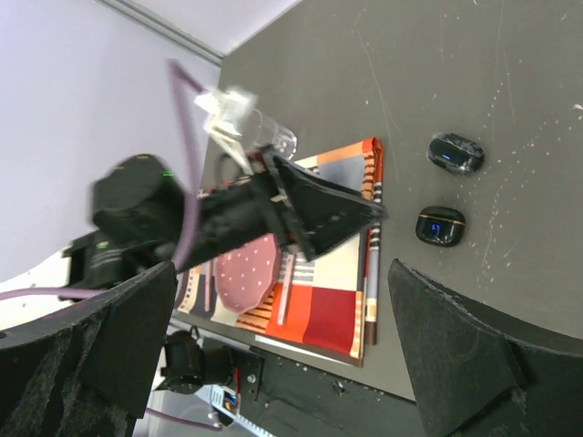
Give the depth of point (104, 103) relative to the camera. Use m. 0.824
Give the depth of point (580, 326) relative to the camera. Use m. 0.305
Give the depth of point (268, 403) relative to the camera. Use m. 0.562
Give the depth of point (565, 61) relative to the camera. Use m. 0.357
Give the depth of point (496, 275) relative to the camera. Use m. 0.363
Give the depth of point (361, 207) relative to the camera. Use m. 0.305
